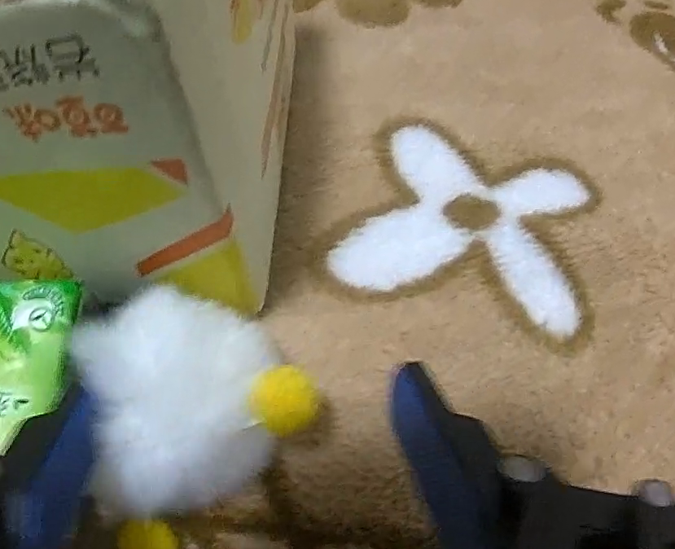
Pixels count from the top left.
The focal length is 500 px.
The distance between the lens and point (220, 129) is 96 mm.
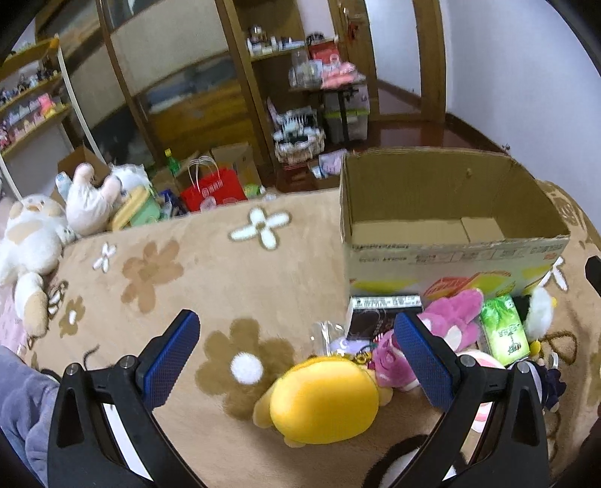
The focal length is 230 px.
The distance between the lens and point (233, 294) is 283 mm.
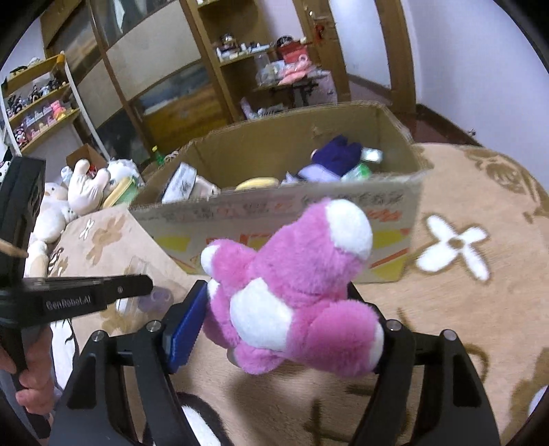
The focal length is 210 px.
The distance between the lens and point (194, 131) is 1287 mm.
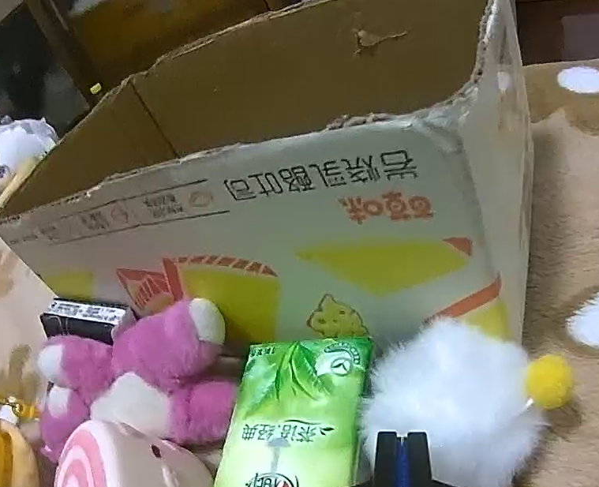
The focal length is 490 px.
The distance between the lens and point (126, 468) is 145 mm.
